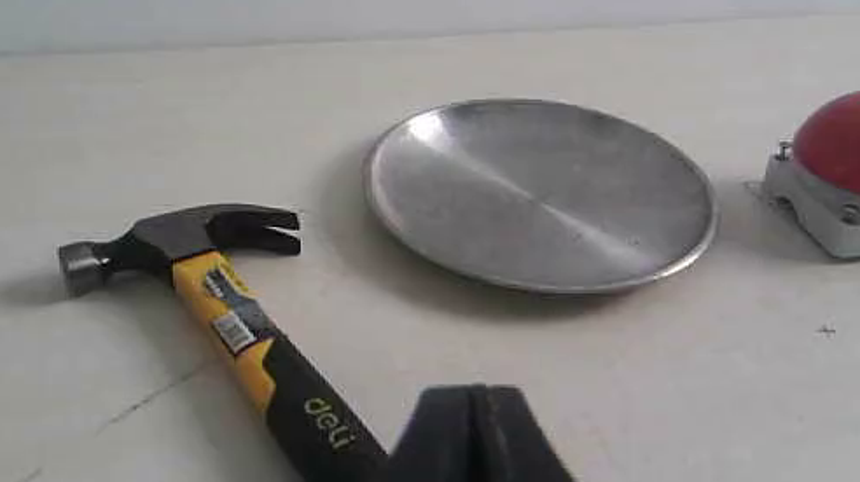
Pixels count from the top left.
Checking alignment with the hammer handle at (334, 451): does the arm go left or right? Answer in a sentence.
Relative to my fingers, the hammer handle at (334, 451) is on my left.
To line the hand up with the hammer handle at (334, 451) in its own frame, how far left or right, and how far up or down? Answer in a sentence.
In the gripper's frame, pointing the fingers straight at the hammer handle at (334, 451) calls for a shift of 5.0 centimetres left and 11.8 centimetres down.
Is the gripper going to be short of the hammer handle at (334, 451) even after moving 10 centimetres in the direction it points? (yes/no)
Yes
